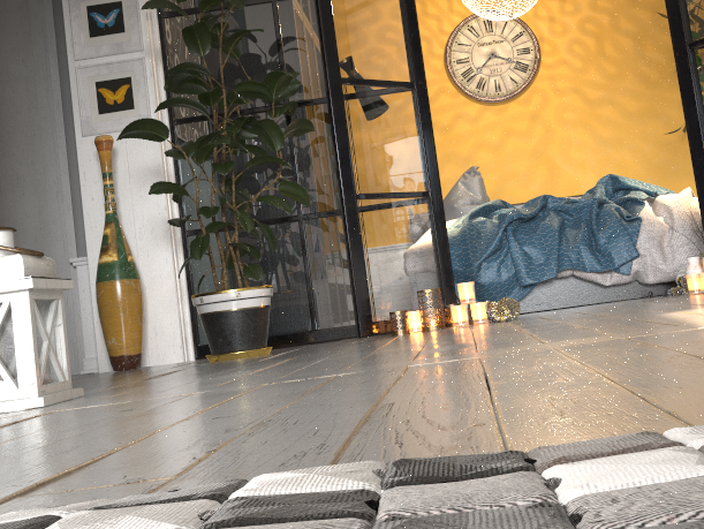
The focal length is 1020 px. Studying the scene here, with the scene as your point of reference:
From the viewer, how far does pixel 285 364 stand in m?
3.20

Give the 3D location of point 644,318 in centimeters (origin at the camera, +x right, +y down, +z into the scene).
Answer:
(87, 16, 302)

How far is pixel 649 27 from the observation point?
7.62 meters

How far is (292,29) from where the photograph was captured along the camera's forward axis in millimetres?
5204

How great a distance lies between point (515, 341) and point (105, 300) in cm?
263

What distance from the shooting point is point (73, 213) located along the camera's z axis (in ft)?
17.7

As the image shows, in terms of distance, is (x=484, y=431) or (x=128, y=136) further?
(x=128, y=136)

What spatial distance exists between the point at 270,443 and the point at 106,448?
0.28 m

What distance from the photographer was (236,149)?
4583 millimetres

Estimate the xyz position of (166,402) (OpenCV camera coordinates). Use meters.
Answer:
(-0.38, 0.28, 2.11)

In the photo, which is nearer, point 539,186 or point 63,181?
point 63,181

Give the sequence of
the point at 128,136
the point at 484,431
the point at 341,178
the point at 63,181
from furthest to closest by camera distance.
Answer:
the point at 63,181, the point at 341,178, the point at 128,136, the point at 484,431

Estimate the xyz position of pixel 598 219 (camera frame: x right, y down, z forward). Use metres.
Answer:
(1.35, -0.24, 5.52)

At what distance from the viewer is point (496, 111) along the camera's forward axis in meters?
7.72

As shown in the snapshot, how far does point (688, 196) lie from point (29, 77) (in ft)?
12.0

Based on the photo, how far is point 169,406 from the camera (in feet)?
6.48

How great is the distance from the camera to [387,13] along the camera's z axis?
16.4ft

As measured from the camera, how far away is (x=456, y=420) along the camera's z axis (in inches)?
44.8

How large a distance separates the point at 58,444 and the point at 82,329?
4063 millimetres

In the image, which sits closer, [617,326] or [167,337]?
[617,326]

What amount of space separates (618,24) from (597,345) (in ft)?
20.0

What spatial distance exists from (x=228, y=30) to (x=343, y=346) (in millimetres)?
1962

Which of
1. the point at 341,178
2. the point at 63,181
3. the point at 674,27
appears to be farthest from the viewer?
the point at 63,181
